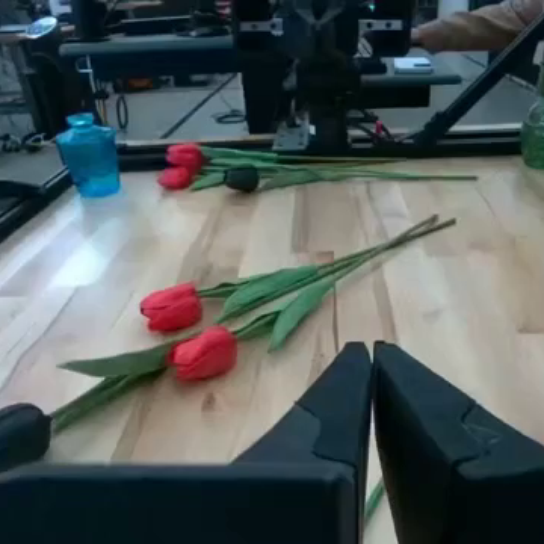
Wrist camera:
> how much the gripper must go left-right, up-down and front-back for touching the black tulip at x=5, y=443?
Go 7.1 inches to the left, 4.5 inches down and 4.5 inches forward.
> Does the end effector need a leftward or rightward shift to align with the green leaf at x=302, y=304?
Left, as far as I can tell.
> Tell me how far the end effector's fingertips are from the red tulip at x=203, y=357.
It measures 9.0 inches.
